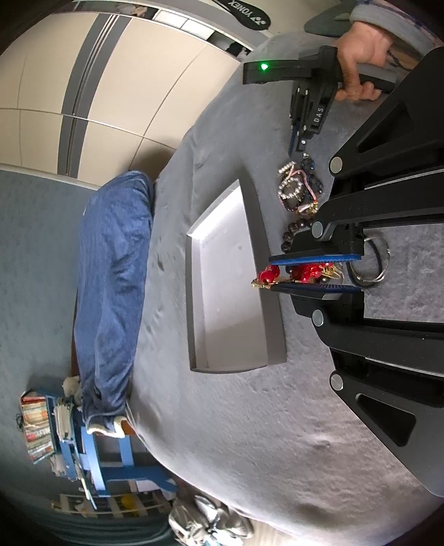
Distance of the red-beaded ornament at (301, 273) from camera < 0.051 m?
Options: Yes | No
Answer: No
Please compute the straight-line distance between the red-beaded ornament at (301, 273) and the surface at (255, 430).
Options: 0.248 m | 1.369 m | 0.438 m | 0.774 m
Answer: 0.248 m
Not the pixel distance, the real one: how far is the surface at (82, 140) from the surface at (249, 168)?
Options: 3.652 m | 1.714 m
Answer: 1.714 m
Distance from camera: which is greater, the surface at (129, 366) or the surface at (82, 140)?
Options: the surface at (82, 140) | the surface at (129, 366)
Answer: the surface at (82, 140)
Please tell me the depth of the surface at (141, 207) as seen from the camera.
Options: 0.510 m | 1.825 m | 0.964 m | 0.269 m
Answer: 0.964 m
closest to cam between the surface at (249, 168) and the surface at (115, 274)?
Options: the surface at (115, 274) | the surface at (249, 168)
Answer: the surface at (249, 168)
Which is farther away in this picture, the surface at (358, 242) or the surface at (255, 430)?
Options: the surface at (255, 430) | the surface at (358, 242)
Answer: the surface at (255, 430)
